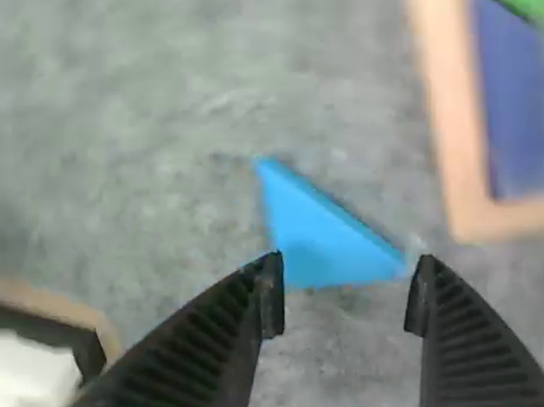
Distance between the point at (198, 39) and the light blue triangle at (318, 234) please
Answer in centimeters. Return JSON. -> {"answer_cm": 5.3}
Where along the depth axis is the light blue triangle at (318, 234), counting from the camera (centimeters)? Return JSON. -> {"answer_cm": 13.1}
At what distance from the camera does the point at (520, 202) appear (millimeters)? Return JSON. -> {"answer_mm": 126}
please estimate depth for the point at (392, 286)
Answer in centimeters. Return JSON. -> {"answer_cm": 14.8}
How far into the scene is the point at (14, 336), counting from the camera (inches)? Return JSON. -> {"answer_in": 5.9}
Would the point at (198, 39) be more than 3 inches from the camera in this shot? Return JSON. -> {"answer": true}
